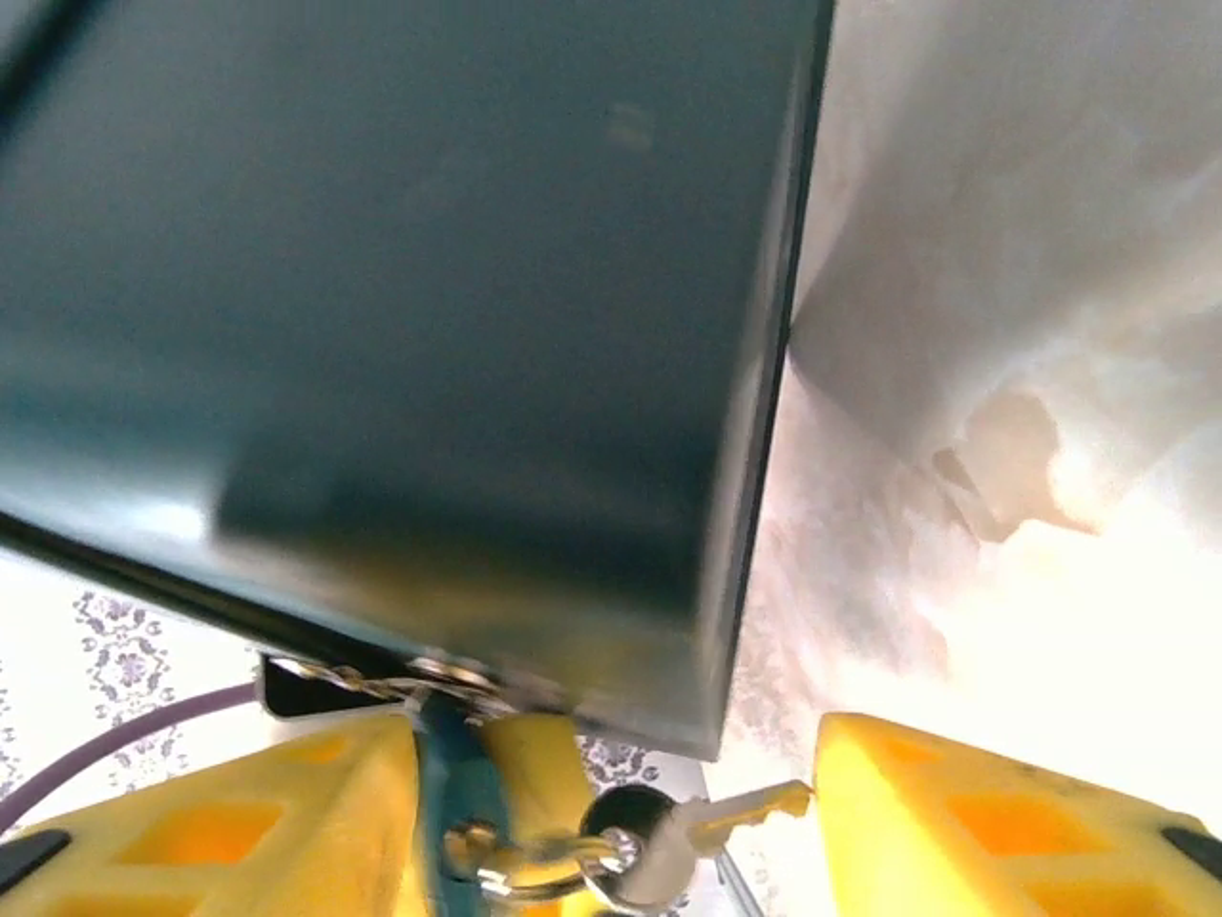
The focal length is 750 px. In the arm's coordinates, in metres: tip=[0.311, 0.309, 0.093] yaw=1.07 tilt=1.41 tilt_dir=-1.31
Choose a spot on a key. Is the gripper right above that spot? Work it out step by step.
Key: pixel (676, 835)
Going straight down, the gripper lands at: (1208, 598)
Gap right in the picture ≈ 0.011 m (as if seen from straight overhead; perspective puts the point's pixel left of the landing spot)
Gap up in the picture ≈ 0.005 m (as if seen from straight overhead; perspective puts the point's pixel below the landing spot)
Picture right, in the arm's axes = (cos(yaw), sin(yaw)) = (cos(1.07), sin(1.07)) = (0.480, 0.877)
Picture up, in the arm's axes = (-sin(yaw), cos(yaw)) = (-0.877, 0.480)
Move = gap right × picture right + gap up × picture up = 0.011 × (0.480, 0.877) + 0.005 × (-0.877, 0.480) = (0.001, 0.012) m
Target = tip + move = (0.311, 0.309) + (0.001, 0.012) = (0.312, 0.321) m
Distance to move = √(0.001² + 0.012²) = 0.012 m
Lined up (within 0.02 m)? 0.012 < 0.02, so yes
